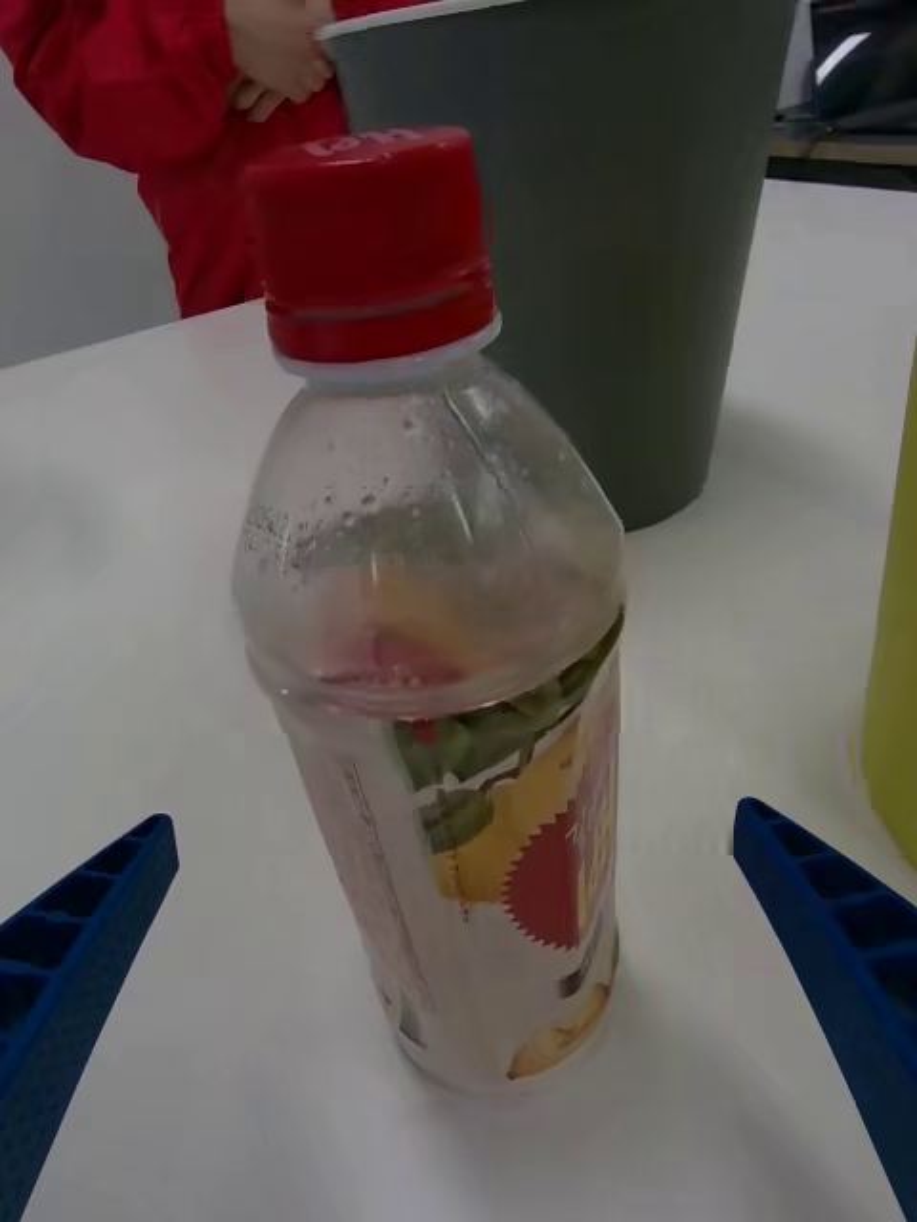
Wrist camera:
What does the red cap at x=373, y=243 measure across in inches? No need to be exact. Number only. 1
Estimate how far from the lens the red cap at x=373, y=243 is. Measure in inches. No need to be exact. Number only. 3
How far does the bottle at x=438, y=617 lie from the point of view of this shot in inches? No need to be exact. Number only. 4
